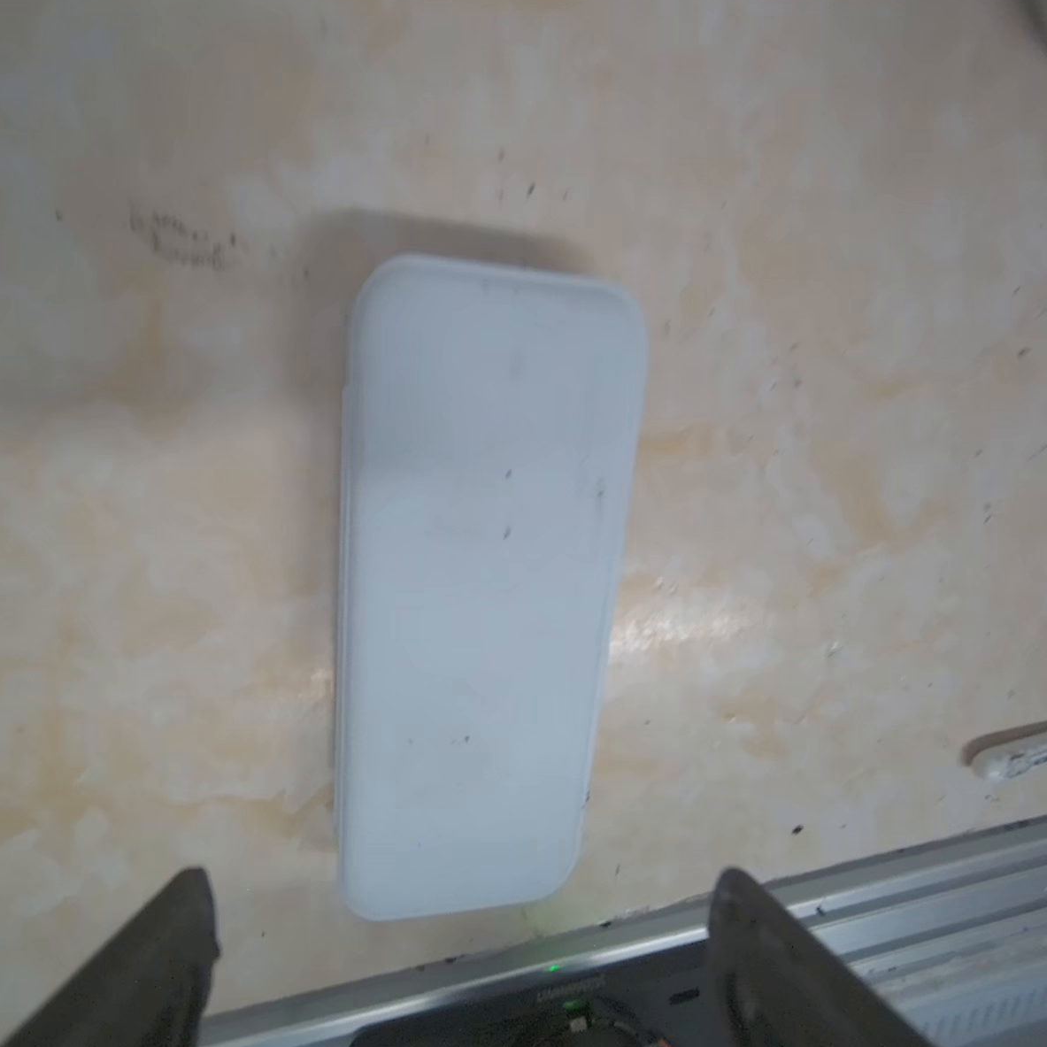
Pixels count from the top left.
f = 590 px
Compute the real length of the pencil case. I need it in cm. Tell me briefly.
Estimated 20.3 cm.
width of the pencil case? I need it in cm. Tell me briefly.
Roughly 9.0 cm.
